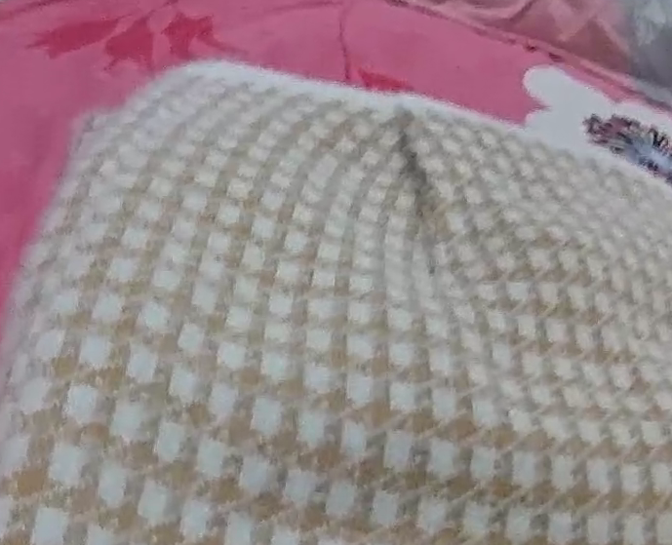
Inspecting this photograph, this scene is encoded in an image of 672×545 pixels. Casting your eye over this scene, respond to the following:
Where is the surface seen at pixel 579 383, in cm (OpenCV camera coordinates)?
(7.3, 3.0, 20.7)

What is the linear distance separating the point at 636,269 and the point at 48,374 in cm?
21.0

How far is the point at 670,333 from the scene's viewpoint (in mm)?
241

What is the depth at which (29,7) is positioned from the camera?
1.469 feet

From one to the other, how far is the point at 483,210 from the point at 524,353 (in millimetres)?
71

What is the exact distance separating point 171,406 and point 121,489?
0.085ft

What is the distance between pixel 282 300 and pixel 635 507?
0.373 ft

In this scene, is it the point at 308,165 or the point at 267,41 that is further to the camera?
the point at 267,41

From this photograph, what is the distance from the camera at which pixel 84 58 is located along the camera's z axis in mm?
402

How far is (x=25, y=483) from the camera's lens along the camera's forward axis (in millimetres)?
128

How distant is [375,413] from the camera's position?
0.596 ft

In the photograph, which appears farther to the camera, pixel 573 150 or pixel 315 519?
pixel 573 150

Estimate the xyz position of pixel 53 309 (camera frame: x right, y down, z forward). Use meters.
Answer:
(-0.067, 0.008, 0.164)

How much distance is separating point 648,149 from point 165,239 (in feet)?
1.572

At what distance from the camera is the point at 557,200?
0.281 meters

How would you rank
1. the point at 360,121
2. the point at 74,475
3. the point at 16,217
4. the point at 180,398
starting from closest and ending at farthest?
1. the point at 74,475
2. the point at 180,398
3. the point at 16,217
4. the point at 360,121

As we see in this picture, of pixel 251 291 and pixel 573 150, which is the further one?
pixel 573 150

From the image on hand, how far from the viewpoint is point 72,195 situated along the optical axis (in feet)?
0.661

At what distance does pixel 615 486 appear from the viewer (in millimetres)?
183

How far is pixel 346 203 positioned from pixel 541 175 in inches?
3.60

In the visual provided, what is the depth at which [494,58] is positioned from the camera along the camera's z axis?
0.597 m

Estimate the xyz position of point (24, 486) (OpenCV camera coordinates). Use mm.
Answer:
(-60, 41, 127)

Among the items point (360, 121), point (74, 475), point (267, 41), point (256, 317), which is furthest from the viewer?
point (267, 41)
